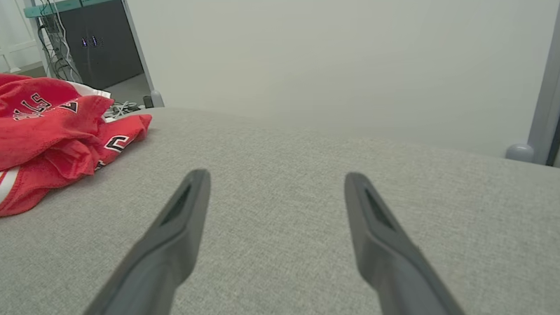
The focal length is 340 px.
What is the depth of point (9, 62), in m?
2.429
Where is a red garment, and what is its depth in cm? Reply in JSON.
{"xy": [13, 135], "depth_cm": 31.2}
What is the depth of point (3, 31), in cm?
237.0
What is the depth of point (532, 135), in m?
0.522
